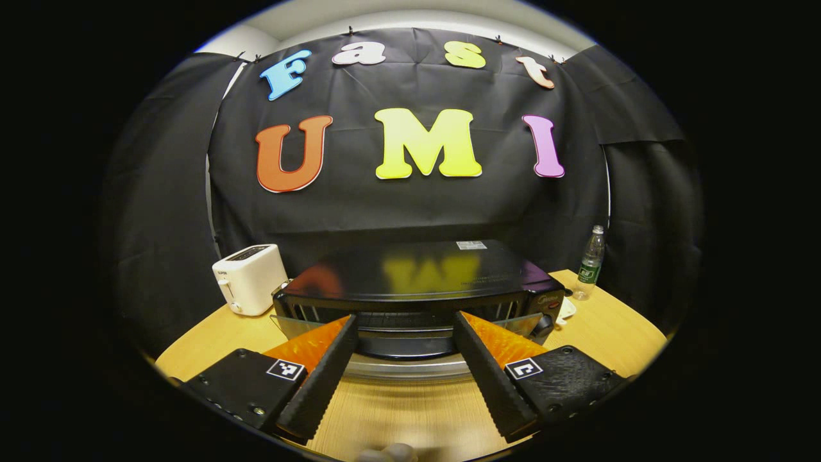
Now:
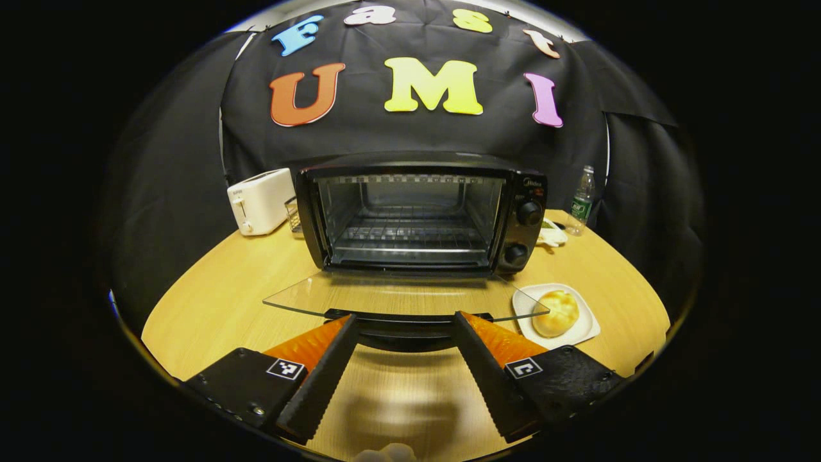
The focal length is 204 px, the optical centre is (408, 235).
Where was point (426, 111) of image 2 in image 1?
[421, 177]
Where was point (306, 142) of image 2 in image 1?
[294, 213]
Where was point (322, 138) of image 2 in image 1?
[312, 209]
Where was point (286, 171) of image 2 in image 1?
[274, 248]
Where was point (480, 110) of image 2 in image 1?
[478, 171]
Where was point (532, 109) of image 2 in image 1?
[533, 160]
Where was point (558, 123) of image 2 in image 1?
[559, 172]
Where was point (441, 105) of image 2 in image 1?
[437, 168]
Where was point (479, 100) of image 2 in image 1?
[477, 158]
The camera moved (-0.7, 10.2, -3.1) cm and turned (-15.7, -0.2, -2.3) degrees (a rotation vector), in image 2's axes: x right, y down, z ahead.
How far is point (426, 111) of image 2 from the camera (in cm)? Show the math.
Match in image 1: (421, 177)
Lens distortion: too large to triangulate
Depth by eye ≈ 51.7 cm
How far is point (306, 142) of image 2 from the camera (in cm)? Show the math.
Match in image 1: (294, 213)
Lens distortion: too large to triangulate
Depth by eye ≈ 54.2 cm
